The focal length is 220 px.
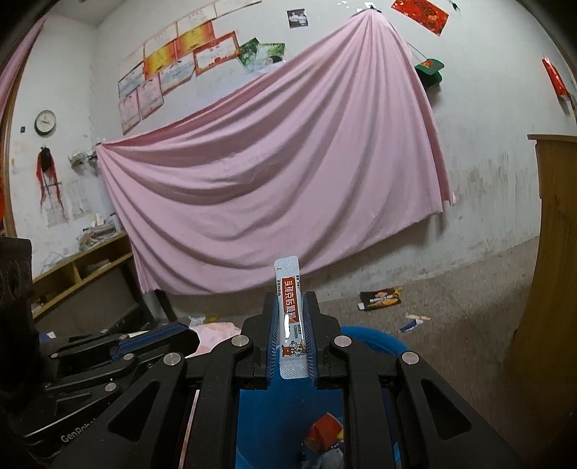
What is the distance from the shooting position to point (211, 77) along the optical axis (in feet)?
2.94

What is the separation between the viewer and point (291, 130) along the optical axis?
0.89 meters

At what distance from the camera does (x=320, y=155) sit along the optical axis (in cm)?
91.7

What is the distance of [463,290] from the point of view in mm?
826

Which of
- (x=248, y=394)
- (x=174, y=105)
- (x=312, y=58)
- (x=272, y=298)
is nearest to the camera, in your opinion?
(x=272, y=298)

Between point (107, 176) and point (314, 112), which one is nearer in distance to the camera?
point (314, 112)

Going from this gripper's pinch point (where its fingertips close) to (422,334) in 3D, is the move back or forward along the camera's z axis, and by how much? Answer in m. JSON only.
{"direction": "forward", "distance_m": 0.584}

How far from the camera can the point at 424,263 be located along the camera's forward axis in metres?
1.02

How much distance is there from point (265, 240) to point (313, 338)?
3.163ft

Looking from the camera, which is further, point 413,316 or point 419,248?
point 419,248

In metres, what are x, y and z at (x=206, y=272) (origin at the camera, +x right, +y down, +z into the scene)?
(-0.419, 0.168, 1.109)

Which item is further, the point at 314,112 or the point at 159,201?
the point at 159,201

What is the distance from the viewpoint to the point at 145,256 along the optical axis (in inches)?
44.50

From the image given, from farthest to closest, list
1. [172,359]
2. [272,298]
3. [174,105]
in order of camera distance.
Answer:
[174,105]
[272,298]
[172,359]

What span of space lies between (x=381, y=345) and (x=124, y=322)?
5.426 feet

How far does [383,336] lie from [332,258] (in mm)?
746

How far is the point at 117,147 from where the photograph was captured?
1.00 m

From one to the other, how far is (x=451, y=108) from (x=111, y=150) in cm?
199.9

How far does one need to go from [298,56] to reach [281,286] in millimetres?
1109

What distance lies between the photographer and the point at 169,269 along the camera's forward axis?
1.13m

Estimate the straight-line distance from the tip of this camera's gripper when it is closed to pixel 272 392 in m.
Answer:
0.28

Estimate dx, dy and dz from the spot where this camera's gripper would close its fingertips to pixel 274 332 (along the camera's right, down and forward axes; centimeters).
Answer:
(-0.6, 0.4, -3.7)

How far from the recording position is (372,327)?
87.3cm

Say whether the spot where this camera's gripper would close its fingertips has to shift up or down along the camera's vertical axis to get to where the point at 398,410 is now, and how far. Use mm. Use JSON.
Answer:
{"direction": "down", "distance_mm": 19}

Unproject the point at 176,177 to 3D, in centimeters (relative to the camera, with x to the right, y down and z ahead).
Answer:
(-57.4, -33.1, 102.9)

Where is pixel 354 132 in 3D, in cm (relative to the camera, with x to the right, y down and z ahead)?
(29.6, -46.7, 84.7)

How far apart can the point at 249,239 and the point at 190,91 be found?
2.915 ft
